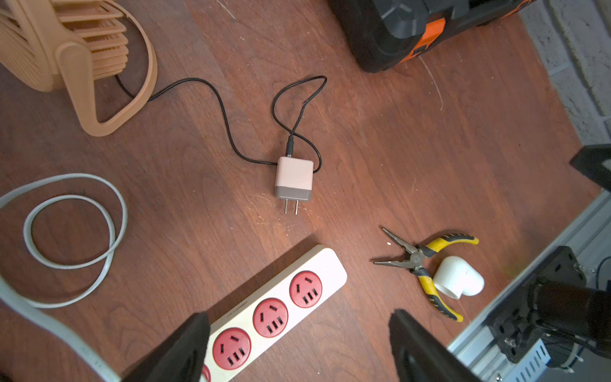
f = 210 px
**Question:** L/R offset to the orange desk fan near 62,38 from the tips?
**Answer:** Left by 16.0 centimeters

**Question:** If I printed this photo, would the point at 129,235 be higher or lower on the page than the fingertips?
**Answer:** Higher

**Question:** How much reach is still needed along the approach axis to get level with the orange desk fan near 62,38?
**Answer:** 11.1 centimeters

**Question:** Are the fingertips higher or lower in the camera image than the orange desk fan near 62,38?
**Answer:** Lower

